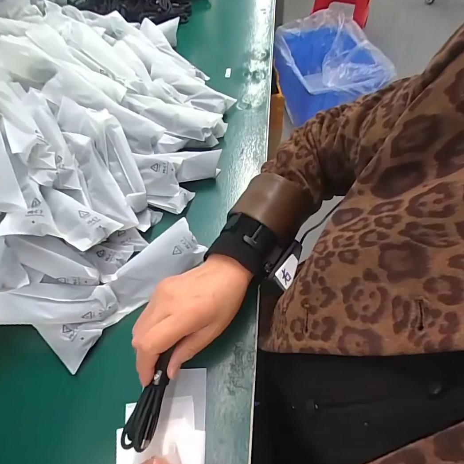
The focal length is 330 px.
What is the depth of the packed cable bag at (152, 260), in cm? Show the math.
Edge pixels: (119, 311), (205, 247)
Physical size ≈ 13.4 cm
Size in the image = √((205 - 119)² + (311 - 247)²) = 107 px
Depth = focal length · physical size / size in the image = 330 · 13.4 / 107 = 41.3 cm
